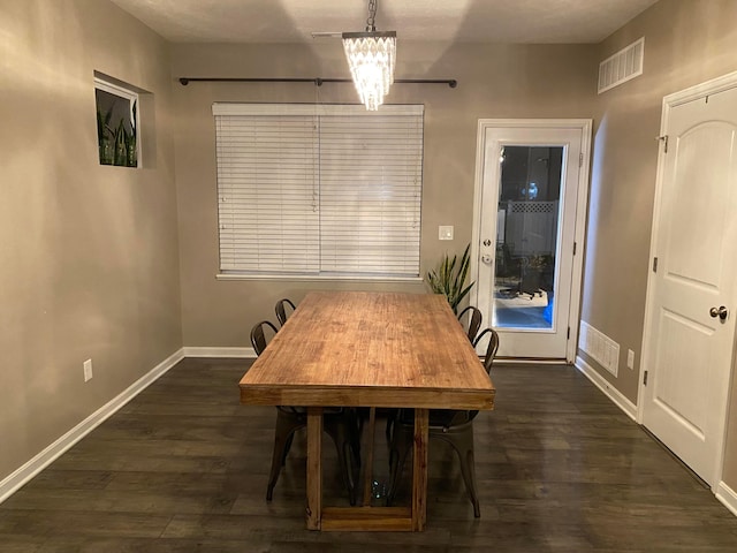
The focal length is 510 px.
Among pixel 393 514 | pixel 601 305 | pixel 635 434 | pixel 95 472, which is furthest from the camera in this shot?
pixel 601 305

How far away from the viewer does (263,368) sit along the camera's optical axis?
2057 mm

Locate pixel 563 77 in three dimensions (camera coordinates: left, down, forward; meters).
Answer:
(-1.59, -1.62, 4.21)

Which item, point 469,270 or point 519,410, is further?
point 469,270

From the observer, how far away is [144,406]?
3547 mm

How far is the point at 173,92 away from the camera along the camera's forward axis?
14.2ft

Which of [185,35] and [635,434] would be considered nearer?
[635,434]

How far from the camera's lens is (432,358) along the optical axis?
7.30 feet

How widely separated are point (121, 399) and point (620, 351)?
351cm

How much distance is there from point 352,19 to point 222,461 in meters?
3.00

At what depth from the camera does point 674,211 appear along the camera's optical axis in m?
3.00

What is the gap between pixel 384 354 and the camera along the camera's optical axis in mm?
2275

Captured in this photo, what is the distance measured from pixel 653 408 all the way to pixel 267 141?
11.5 feet

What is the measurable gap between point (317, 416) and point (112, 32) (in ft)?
9.44

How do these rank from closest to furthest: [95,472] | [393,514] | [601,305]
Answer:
[393,514]
[95,472]
[601,305]

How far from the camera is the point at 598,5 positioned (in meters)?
3.31

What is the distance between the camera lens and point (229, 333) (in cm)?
461

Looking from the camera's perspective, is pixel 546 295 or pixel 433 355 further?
pixel 546 295

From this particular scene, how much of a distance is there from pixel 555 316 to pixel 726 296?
199 centimetres

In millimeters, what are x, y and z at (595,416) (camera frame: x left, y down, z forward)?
(-1528, 940, 3459)

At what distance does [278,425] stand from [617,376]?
8.35 feet

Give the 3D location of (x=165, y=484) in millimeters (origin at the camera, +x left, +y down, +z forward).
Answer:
(1020, 1043, 2584)

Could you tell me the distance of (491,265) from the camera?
4473 mm
